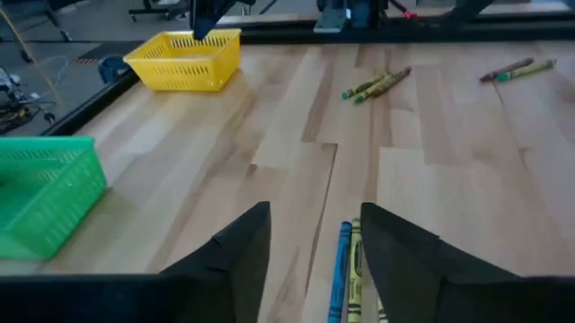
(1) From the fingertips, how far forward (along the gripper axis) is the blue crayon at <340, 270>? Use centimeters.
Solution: About 7.6 cm
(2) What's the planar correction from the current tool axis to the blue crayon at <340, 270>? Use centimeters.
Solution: 2.6 cm right, 9.0 cm down
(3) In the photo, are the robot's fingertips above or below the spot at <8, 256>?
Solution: Above
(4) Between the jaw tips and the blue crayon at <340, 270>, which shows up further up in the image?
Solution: The jaw tips
